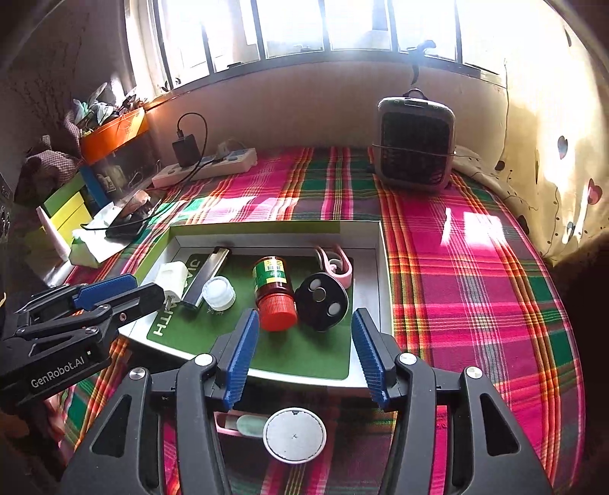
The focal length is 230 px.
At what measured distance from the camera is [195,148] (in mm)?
449

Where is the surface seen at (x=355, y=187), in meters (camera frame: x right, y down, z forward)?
(0.079, -0.101, 0.335)

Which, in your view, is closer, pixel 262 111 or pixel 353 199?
pixel 353 199

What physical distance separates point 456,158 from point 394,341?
432 millimetres

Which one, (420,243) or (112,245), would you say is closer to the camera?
(420,243)

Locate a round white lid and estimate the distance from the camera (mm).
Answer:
(295, 434), 99 mm

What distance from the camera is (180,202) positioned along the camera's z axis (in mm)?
378

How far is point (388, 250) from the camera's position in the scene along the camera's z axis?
232 millimetres

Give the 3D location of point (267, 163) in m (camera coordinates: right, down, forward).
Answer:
(-0.073, -0.187, 0.445)

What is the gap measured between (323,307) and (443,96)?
1.579ft

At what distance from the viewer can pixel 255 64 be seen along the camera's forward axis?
1.247ft

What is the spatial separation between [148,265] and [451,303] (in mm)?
310

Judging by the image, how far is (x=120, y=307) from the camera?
0.10 m

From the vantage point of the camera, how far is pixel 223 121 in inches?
18.95

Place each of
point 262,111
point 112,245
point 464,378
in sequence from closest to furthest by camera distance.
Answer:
point 464,378, point 112,245, point 262,111

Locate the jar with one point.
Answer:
(272,289)

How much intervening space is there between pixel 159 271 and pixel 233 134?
423 millimetres

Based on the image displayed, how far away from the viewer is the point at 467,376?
6.0cm

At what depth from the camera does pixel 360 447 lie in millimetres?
110
